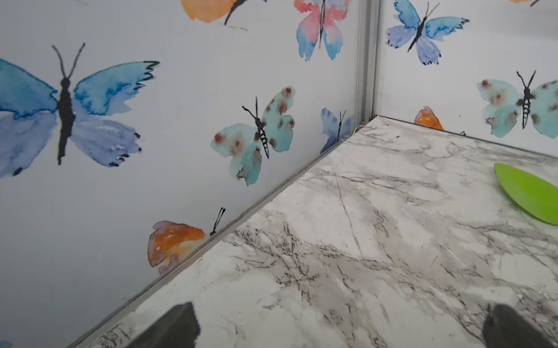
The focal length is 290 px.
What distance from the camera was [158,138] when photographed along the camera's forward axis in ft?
1.04

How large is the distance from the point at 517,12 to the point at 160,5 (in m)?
0.47

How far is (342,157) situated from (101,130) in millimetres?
284

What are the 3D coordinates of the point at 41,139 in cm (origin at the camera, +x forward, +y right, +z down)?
(25.3, -16.9, -2.6)

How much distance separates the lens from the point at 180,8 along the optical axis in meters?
0.29

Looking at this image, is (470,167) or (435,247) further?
(470,167)

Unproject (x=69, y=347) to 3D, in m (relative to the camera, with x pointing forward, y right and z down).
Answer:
(0.311, -0.178, 0.141)

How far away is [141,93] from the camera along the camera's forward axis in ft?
0.96

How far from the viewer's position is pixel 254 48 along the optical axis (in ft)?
1.20

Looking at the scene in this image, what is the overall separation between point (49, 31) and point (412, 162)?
0.39m

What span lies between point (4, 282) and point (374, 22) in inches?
21.04

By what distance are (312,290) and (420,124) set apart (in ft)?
1.35

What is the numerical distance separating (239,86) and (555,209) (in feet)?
1.26

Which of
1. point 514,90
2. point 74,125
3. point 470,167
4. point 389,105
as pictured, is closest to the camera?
point 74,125

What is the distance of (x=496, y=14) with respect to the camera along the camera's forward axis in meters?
0.38

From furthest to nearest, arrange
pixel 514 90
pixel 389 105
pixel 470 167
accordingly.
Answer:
pixel 389 105
pixel 514 90
pixel 470 167

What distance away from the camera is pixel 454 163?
380 millimetres

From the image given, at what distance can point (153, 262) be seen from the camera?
13.83 inches

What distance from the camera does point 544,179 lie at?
0.31m

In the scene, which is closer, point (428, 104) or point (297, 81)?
point (297, 81)

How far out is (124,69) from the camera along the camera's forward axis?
27.6 cm

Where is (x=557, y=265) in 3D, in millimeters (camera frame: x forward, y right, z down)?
(233, 254, 80)
